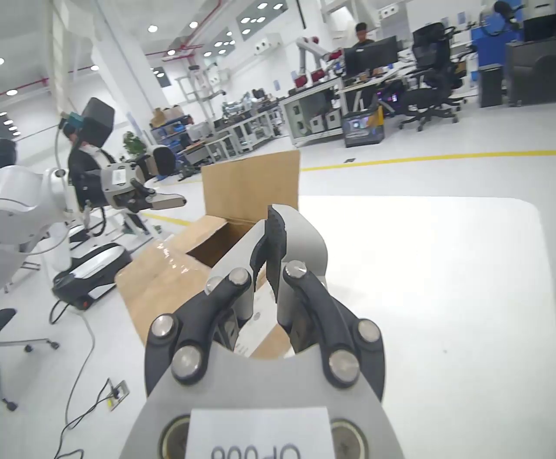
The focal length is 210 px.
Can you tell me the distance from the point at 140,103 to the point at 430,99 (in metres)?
6.645

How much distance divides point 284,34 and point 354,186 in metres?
6.059

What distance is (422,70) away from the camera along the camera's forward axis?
2589 mm

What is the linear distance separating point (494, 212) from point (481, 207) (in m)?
0.029

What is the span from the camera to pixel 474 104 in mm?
2604

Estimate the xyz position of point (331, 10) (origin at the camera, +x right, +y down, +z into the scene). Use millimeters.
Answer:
(1614, -5552, 5007)

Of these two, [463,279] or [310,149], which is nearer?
[463,279]

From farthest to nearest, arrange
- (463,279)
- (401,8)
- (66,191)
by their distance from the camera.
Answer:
(401,8) → (463,279) → (66,191)

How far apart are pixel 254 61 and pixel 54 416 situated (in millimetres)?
7832

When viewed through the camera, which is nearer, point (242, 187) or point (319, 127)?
point (242, 187)

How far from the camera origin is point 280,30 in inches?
217.38

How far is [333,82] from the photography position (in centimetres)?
307.3

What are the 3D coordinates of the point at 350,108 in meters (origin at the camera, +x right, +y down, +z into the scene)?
(1.210, -1.737, 3.045)

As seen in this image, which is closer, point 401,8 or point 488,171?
point 488,171

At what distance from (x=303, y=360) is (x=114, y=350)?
5.579ft

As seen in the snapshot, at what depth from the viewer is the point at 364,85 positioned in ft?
8.777

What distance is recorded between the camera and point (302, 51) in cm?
340.0

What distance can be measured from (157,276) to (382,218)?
50.0 centimetres

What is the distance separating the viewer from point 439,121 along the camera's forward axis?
2561 mm

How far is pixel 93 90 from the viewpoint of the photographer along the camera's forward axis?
18.636 ft

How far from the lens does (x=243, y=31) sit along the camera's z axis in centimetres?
583.0

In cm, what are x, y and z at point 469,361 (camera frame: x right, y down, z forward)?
(24.9, 17.1, 23.4)

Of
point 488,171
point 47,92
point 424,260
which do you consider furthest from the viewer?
point 47,92
